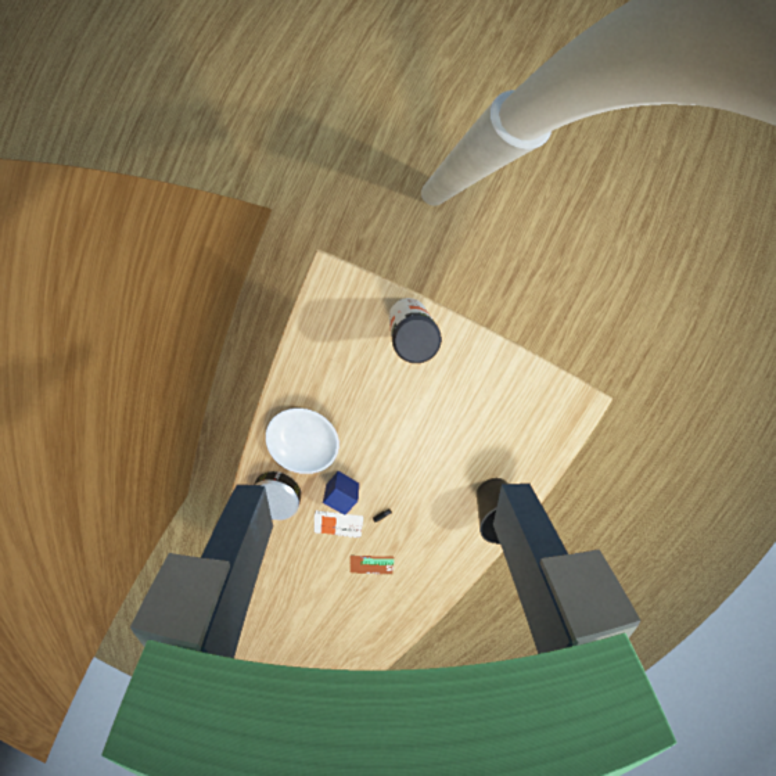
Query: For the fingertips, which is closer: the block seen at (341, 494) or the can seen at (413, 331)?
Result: The can
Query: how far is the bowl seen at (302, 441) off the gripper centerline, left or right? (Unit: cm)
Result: Left: 12.3 centimeters
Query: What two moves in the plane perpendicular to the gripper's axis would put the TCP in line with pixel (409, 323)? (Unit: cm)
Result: Right: 3.0 centimeters / up: 2.3 centimeters
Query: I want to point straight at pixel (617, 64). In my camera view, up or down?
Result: Up
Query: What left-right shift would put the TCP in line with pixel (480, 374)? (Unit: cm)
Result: Right: 14.7 centimeters
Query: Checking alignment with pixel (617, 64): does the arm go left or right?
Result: Right
